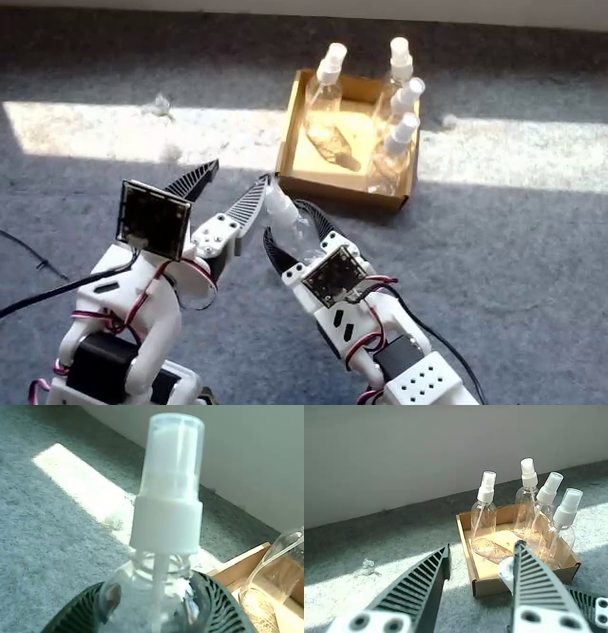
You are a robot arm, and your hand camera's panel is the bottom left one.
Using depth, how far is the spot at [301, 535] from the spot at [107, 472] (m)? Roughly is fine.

They're about 0.31 m apart.

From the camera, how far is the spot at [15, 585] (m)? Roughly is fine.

It's about 0.23 m away.

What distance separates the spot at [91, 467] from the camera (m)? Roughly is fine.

0.44 m.

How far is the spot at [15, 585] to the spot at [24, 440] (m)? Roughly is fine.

Around 0.31 m, point to point.

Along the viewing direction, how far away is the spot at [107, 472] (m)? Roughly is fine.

About 0.44 m.

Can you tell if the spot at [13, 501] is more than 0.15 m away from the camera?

Yes.

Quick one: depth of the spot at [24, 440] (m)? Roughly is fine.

Depth: 0.46 m.

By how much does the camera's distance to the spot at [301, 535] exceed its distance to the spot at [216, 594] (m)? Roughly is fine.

0.13 m, approximately.

